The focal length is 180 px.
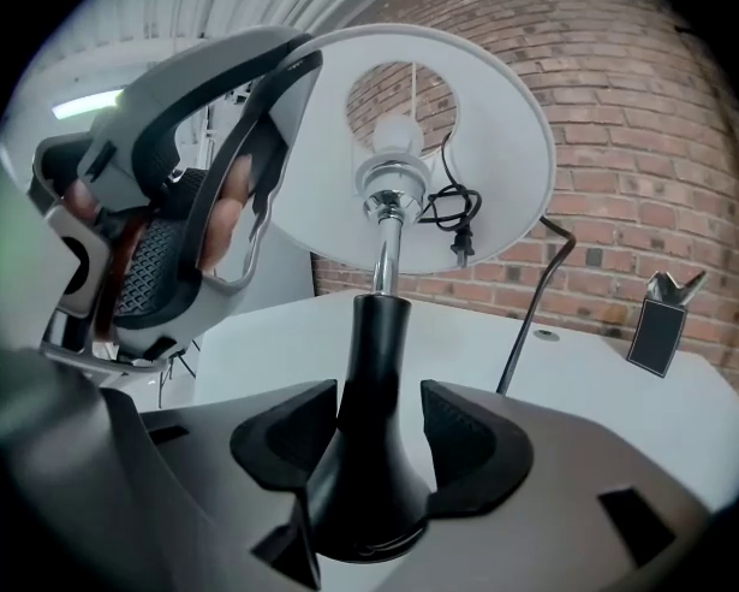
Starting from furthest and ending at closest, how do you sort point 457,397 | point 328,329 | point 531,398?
1. point 328,329
2. point 531,398
3. point 457,397

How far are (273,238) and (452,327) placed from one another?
2.901ft

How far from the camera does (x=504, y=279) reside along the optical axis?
40.7cm

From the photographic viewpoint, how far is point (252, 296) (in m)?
0.80

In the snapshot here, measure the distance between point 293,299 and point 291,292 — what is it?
0.04 m

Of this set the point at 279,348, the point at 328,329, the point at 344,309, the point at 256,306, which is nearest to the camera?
the point at 279,348

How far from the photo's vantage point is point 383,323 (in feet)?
0.32

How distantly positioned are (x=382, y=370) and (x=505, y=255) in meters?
0.47

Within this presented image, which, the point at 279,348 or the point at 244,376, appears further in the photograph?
the point at 279,348

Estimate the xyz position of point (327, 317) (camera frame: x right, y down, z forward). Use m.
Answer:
(-0.121, 0.060, 0.512)

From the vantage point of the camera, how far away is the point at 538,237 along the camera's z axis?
322mm

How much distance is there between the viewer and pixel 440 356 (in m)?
0.29

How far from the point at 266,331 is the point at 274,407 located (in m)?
0.42

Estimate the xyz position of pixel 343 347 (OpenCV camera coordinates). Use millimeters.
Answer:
(-52, 100, 345)

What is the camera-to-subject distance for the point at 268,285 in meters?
0.85

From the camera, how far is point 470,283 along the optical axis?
0.48 meters

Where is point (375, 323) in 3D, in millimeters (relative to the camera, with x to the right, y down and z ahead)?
(3, 15, 97)

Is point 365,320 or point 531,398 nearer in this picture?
point 365,320

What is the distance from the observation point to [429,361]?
0.934 feet

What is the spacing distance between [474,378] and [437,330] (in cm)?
16.8

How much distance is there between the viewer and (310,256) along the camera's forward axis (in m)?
1.11

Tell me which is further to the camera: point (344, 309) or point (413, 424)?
point (344, 309)

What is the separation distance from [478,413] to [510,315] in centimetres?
47.7
